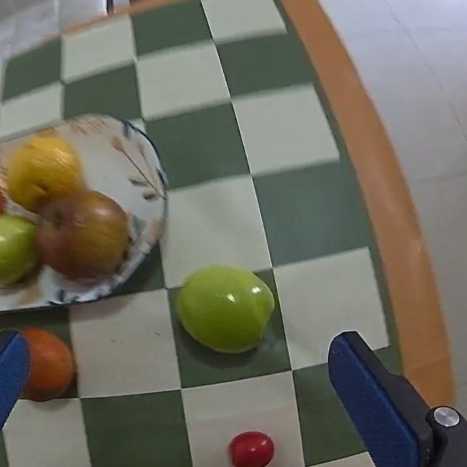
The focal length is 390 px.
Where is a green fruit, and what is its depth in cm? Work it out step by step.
Position in the image: (223, 305)
Endpoints: (180, 290), (266, 325)
Size in pixels = sqrt((266 - 180)^2 + (325 - 290)^2) = 93 px
Physical size ≈ 5.7 cm
Distance = focal length * physical size / size in pixels = 390 * 5.7 / 93 = 23.9 cm
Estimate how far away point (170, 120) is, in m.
0.32
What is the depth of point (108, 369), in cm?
26.8
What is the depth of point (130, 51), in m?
0.36
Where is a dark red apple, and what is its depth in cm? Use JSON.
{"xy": [251, 449], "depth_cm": 21.5}
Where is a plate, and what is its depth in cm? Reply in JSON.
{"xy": [119, 159], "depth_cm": 30.4}
